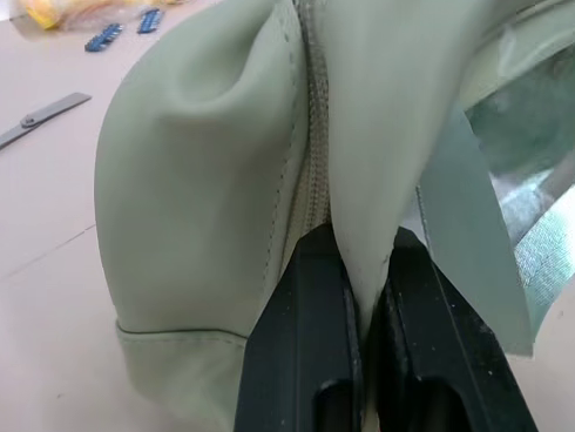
Input: Estimate the camera's range to point (76,55). Use cm.
Output: 45.2cm
Input: I want to know how far point (27,260) is from the camera. Use cm.
Output: 25.4cm
Input: What depth would a depth sensor at the camera report for point (438,93)? Use cm.
Output: 7.1cm
Input: What's the depth of point (202,203) in this frame? Use cm.
Output: 9.7cm
Input: Give the 3D distance separating point (202,203) and point (244,276). Use cm.
Output: 2.2cm
Input: Work out how far point (244,276) is from the camera's viewpoint. Use cm.
Output: 11.0cm
